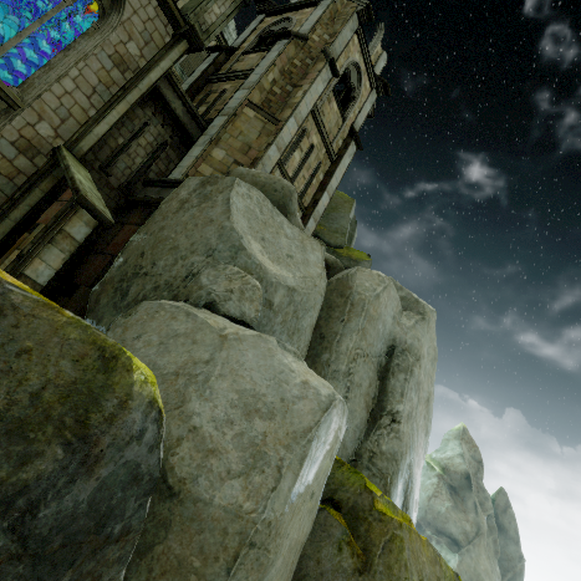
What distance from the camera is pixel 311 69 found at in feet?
55.6

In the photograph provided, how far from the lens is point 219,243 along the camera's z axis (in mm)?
9184

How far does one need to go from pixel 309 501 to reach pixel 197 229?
632cm

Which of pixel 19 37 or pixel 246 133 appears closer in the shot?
pixel 19 37

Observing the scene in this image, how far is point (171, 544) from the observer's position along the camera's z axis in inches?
207

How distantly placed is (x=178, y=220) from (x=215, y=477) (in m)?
6.65

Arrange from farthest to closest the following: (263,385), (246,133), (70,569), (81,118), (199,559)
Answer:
(246,133) → (81,118) → (263,385) → (199,559) → (70,569)

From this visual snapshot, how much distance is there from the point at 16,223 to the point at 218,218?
5.14m

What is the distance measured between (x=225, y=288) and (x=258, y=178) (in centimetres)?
582

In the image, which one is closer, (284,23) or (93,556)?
(93,556)

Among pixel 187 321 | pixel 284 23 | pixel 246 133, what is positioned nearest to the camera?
pixel 187 321

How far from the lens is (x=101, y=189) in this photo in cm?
1272

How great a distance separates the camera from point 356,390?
40.9ft

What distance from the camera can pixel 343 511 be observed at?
9439mm

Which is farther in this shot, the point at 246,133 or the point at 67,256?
the point at 246,133

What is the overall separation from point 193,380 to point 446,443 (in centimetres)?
6280

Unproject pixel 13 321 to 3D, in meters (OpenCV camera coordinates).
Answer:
(-1.42, 0.15, 2.13)

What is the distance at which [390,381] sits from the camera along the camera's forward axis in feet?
44.6

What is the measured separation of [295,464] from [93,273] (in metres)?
8.94

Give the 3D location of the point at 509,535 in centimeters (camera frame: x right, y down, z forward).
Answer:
(3162, 3500, 5841)

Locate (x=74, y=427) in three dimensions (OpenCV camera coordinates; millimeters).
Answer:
(-1020, 637, 1989)

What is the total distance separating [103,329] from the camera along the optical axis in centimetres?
910

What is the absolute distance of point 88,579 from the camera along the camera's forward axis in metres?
2.33
